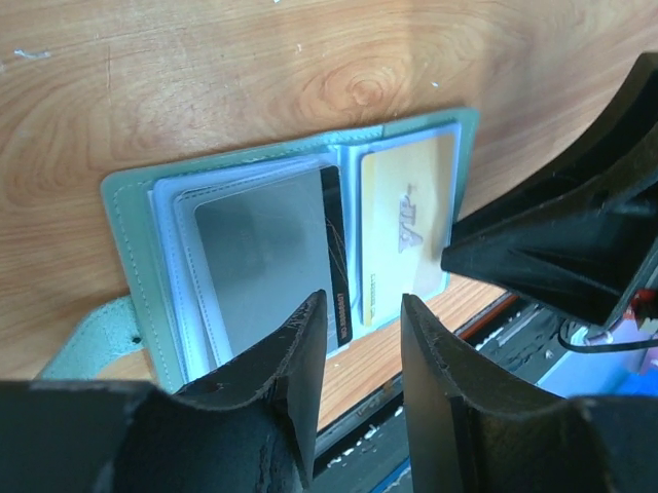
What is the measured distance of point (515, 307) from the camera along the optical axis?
340 mm

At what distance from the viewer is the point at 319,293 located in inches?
5.88

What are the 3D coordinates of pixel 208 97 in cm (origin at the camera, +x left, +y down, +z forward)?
(3.6, -4.6, 13.9)

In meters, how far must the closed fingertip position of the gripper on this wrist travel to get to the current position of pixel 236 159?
0.064

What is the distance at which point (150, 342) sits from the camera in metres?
0.155

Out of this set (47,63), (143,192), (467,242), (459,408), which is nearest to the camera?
(459,408)

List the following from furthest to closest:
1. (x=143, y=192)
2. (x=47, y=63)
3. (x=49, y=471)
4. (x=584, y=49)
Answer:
(x=584, y=49), (x=143, y=192), (x=47, y=63), (x=49, y=471)

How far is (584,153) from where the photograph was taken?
184 mm

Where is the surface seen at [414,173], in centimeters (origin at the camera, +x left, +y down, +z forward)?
(-3.8, -3.2, 19.3)

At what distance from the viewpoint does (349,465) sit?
0.272m

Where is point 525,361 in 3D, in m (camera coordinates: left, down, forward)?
(-0.172, 0.100, 0.372)

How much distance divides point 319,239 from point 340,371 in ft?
0.286

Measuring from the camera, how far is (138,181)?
0.446 feet

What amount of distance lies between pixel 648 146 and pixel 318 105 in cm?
11.7

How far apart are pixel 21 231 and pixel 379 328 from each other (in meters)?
0.162

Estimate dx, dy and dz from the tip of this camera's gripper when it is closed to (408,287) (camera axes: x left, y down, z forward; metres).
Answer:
(-0.028, 0.001, 0.070)

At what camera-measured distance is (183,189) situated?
0.141 m

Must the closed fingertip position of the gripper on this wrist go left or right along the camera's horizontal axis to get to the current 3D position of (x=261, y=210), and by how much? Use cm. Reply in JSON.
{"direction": "left", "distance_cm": 3.5}

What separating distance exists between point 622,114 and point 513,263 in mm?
76

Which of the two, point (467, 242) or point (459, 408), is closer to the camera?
point (459, 408)

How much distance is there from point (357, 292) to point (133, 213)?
9.8 centimetres

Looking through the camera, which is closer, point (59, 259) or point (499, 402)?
point (499, 402)

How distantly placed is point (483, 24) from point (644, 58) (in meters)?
0.068

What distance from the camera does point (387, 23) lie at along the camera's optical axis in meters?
0.165

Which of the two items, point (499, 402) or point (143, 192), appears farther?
point (143, 192)

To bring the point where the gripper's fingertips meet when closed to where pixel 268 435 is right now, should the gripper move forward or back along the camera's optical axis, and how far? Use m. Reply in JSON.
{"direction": "back", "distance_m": 0.093}

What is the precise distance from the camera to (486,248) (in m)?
0.198
